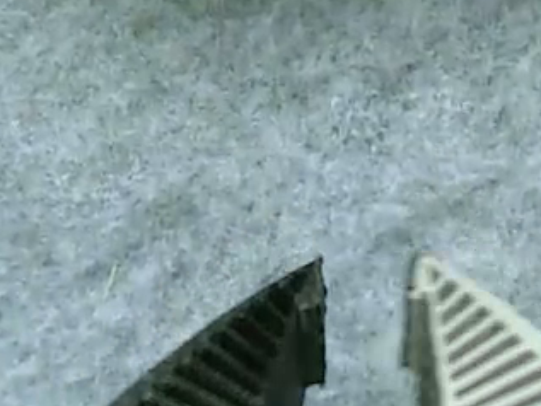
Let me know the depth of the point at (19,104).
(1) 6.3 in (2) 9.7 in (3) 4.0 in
(1)
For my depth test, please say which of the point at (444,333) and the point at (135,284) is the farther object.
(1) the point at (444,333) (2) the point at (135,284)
(2)
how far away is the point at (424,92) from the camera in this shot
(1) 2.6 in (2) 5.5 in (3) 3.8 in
(2)
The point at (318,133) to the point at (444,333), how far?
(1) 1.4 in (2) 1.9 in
(2)
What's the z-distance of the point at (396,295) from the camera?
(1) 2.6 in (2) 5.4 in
(2)
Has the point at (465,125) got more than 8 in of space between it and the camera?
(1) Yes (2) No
(2)
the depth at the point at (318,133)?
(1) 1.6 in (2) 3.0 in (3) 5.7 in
(3)
